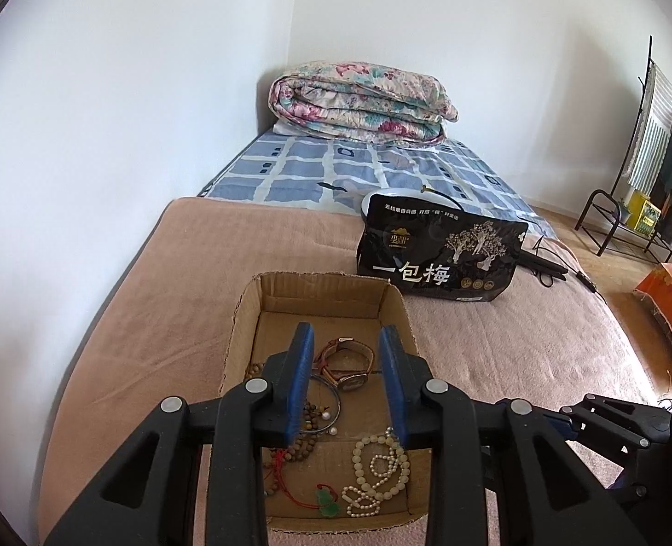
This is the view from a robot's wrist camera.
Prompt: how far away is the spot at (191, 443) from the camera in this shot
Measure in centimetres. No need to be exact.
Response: 7 centimetres.

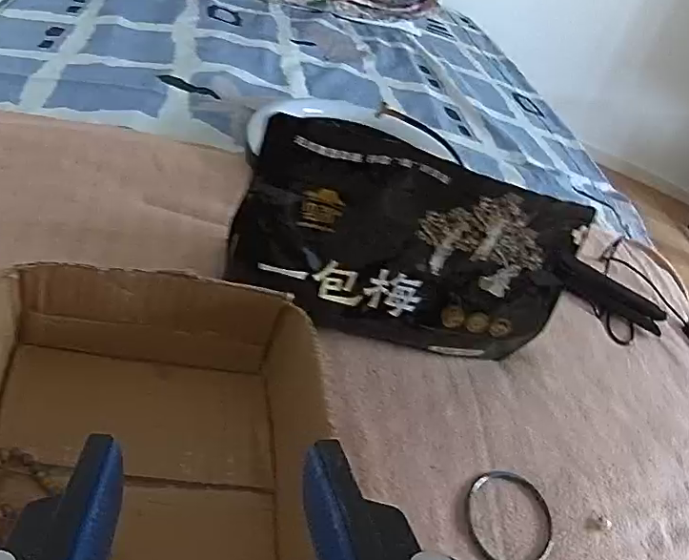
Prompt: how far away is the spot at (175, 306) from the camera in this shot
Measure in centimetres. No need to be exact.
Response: 31 centimetres.

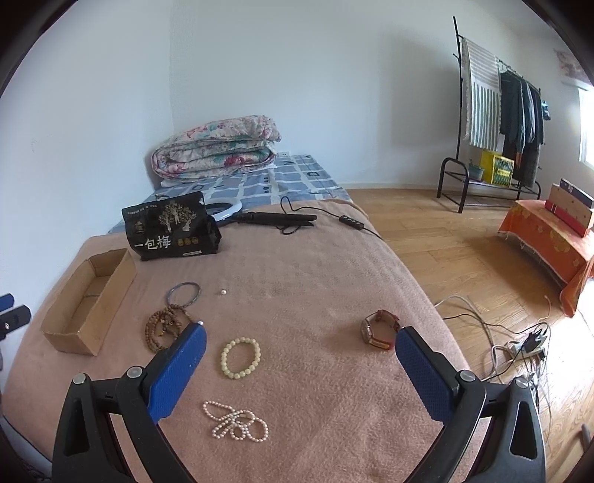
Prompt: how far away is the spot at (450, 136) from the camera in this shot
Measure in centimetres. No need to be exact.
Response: 155 centimetres.

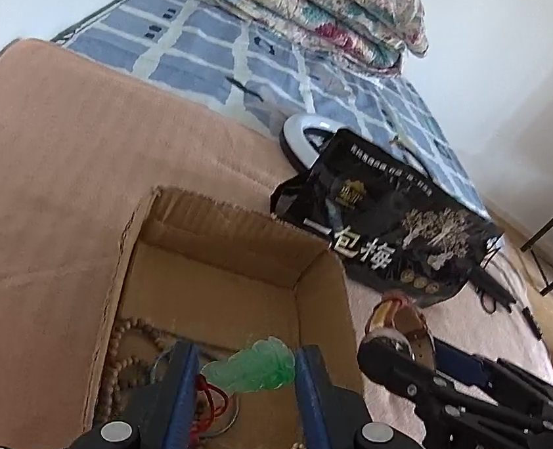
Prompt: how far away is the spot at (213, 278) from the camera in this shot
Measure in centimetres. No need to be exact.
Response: 34 centimetres.

